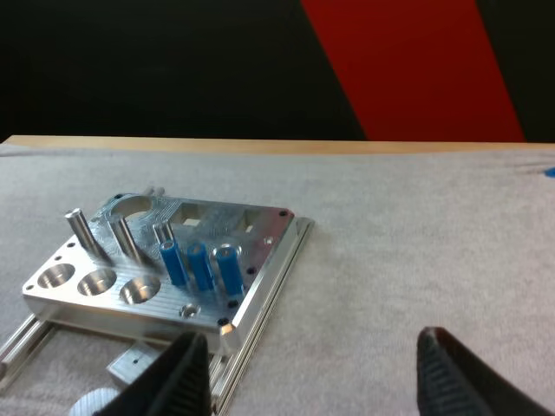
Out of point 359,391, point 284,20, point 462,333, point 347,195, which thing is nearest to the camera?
point 359,391

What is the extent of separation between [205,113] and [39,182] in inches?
17.36

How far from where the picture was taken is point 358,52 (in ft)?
3.376

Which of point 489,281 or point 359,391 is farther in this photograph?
point 489,281

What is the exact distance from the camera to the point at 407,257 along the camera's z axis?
0.590 metres

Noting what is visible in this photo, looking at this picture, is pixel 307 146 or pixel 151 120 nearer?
pixel 307 146

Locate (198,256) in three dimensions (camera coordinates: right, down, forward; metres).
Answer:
(-0.079, 0.037, 0.486)

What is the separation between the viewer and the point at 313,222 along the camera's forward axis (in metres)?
0.664

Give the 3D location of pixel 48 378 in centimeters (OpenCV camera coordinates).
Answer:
(-23.2, 16.0, 52.6)

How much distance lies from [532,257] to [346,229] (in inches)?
8.09

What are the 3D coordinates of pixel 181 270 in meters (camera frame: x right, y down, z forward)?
(-0.099, 0.053, 0.512)

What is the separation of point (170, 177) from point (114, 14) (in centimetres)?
47.8

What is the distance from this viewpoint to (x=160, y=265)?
21.63 inches

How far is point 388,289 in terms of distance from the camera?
55.6 cm

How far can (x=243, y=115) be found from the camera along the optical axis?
46.15 inches

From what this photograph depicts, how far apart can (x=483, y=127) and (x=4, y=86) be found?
1.092 metres

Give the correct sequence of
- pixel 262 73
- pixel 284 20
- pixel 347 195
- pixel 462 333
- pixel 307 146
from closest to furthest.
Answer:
pixel 462 333
pixel 347 195
pixel 307 146
pixel 284 20
pixel 262 73

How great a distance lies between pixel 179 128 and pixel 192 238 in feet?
2.330

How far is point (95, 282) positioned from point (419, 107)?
761mm

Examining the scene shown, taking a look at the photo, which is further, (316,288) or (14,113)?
(14,113)

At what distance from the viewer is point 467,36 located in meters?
0.959

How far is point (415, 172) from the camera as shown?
72.5cm

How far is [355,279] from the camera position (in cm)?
57.4
